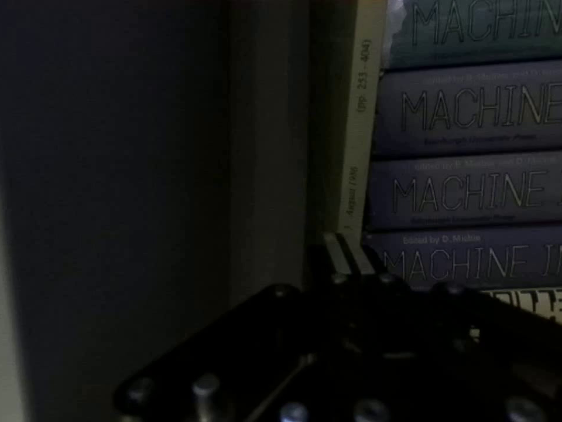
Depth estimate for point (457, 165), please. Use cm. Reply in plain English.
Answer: Relative to the camera, point (457, 165) sits at a depth of 21.3 centimetres.
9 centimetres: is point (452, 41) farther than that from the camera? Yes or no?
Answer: Yes
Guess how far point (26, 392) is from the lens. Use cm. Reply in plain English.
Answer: From where the picture was taken, point (26, 392) is about 9.5 centimetres away.
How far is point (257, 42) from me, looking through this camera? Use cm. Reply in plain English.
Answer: In this image, the depth of point (257, 42) is roughly 35.4 centimetres.
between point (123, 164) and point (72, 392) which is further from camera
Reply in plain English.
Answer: Of point (123, 164) and point (72, 392), the one sitting further away is point (123, 164).
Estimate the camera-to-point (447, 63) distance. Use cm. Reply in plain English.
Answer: Seen from the camera, point (447, 63) lies at a depth of 20.1 centimetres.
